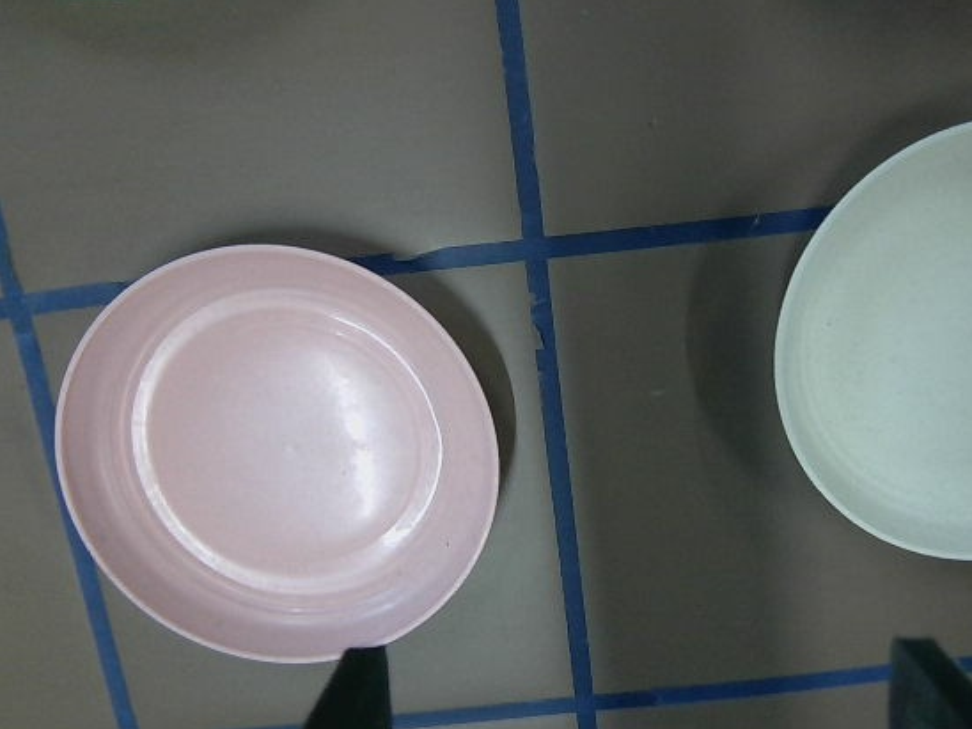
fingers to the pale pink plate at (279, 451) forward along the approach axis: 18.9 cm
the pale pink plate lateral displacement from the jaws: left 13.6 cm
